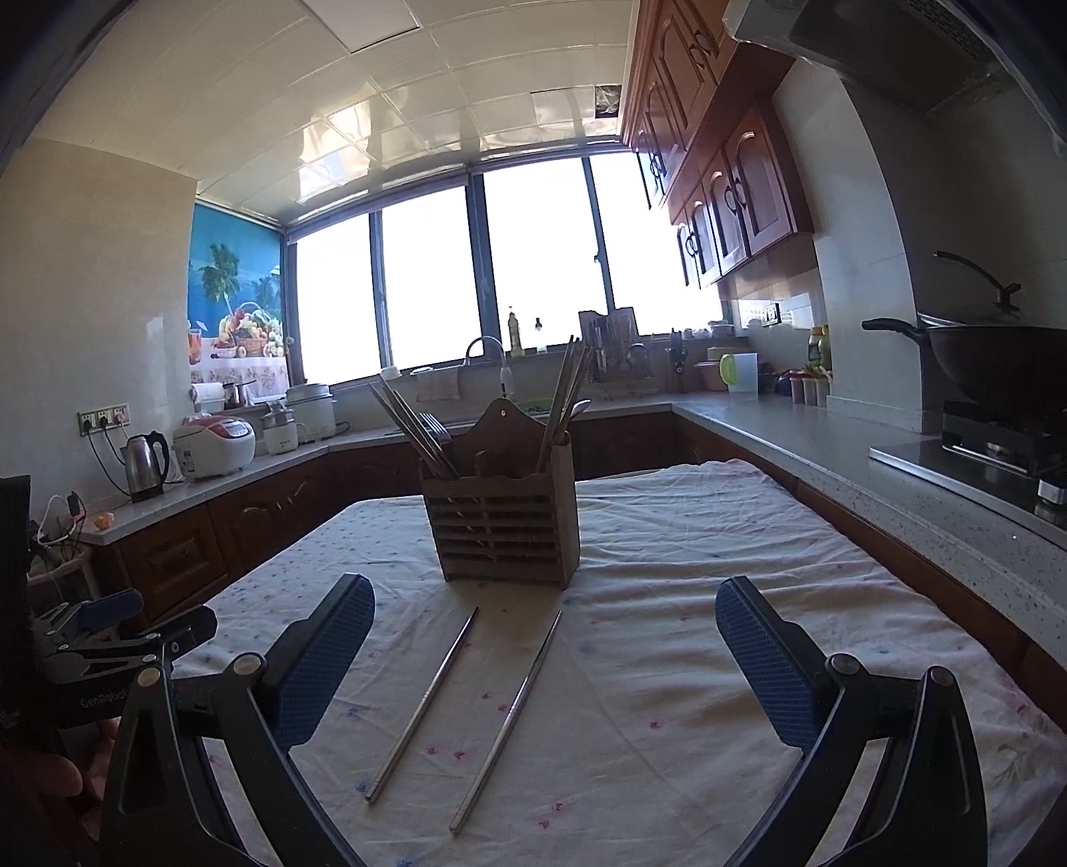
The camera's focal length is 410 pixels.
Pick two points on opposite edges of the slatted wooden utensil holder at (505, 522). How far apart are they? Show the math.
Actual size ≈ 19.0 cm
Edge pixels: (492, 402), (505, 580)
Size in the image = sqrt((505 - 492)^2 + (580 - 402)^2) = 178 px
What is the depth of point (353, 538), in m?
0.59
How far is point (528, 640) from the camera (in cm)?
31.0
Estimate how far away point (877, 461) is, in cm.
42.5
